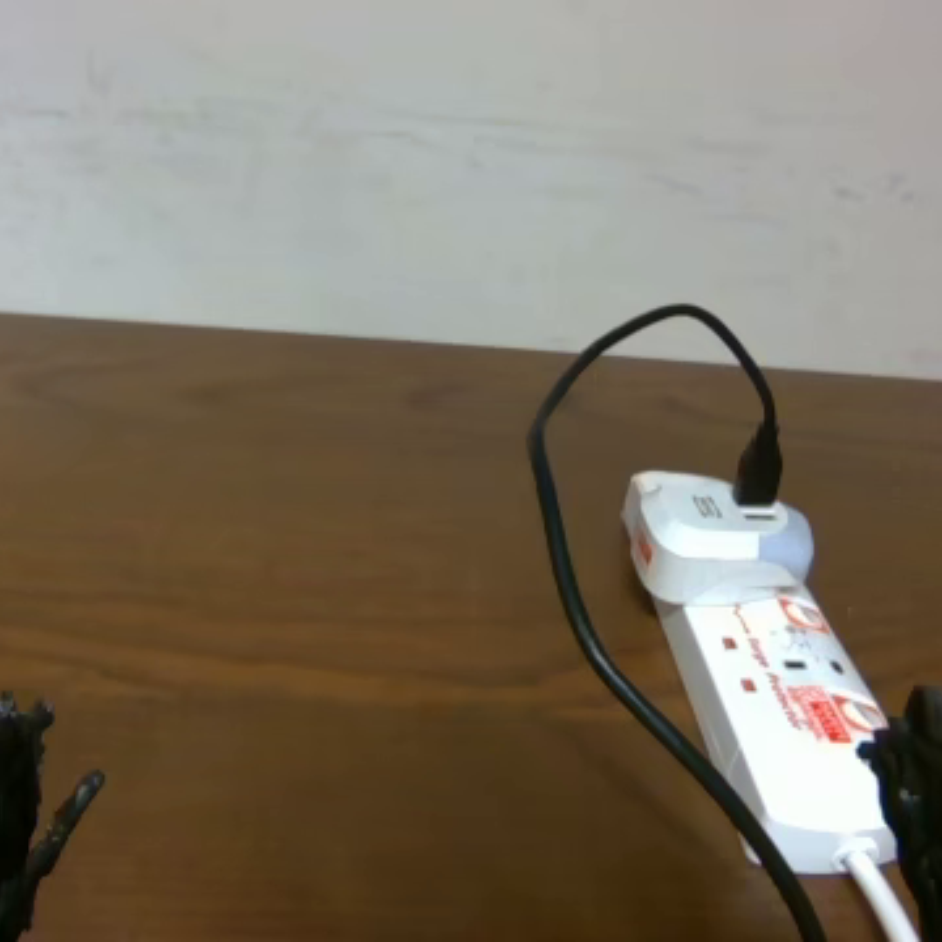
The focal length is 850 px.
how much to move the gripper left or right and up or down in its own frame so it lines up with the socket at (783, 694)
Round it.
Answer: Right by 12 cm, then down by 13 cm
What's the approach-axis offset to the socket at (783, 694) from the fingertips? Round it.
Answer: 18 cm
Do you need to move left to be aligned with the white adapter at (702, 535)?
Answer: No
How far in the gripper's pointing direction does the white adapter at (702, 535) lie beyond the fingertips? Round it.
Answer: 23 cm
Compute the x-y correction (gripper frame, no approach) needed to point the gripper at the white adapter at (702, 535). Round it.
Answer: Right by 10 cm, then down by 10 cm
